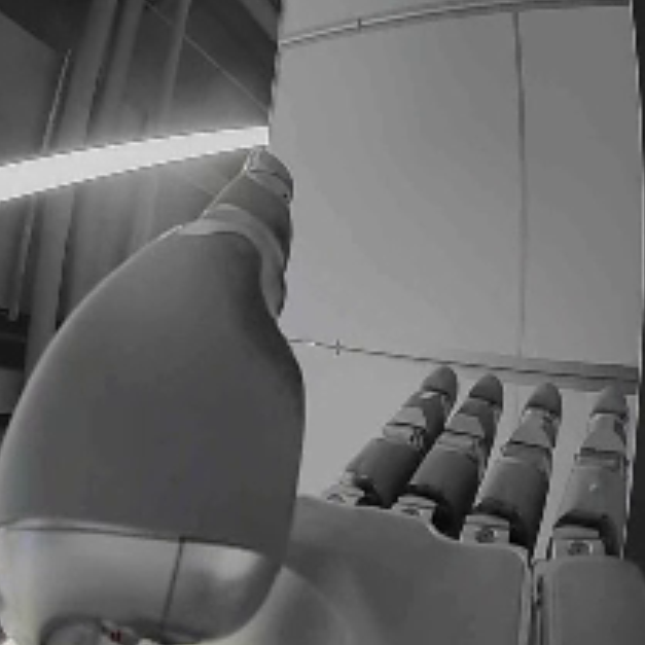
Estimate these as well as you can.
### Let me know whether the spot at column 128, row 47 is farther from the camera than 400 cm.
No.

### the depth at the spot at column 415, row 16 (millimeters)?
About 1093 mm.

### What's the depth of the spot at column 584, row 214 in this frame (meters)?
About 0.870 m.

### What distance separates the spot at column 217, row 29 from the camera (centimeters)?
About 284.1 cm.

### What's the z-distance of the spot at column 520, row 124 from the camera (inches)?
About 37.4 in.

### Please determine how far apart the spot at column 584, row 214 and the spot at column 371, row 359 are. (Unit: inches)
About 24.3 in.

